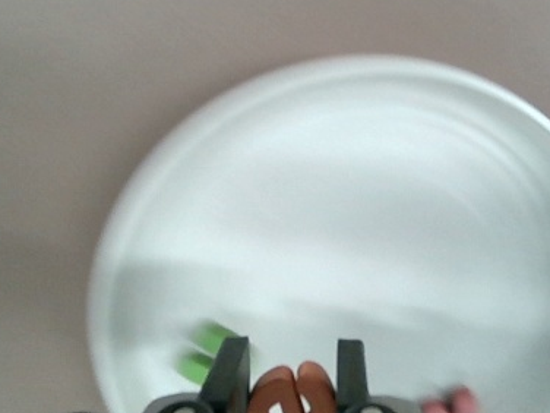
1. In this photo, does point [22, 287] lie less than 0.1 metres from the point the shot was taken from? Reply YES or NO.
NO.
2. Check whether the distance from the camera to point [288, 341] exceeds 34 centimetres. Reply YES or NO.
NO.
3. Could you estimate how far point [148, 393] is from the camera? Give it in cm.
The camera is 22.8 centimetres from point [148, 393].
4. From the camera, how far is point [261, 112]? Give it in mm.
Estimated at 196 millimetres.
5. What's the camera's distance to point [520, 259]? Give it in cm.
Looks like 21.7 centimetres.
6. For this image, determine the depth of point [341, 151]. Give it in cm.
Around 20.9 centimetres.
